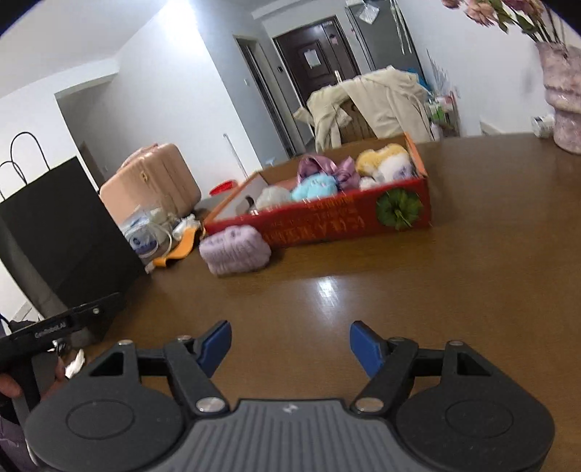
the spot at (440, 217) distance from lens - 31 cm
the spot at (276, 127)/the spot at (303, 168) closer to camera - the spot at (303, 168)
distant one of the spot at (389, 259), the spot at (381, 125) - the spot at (381, 125)
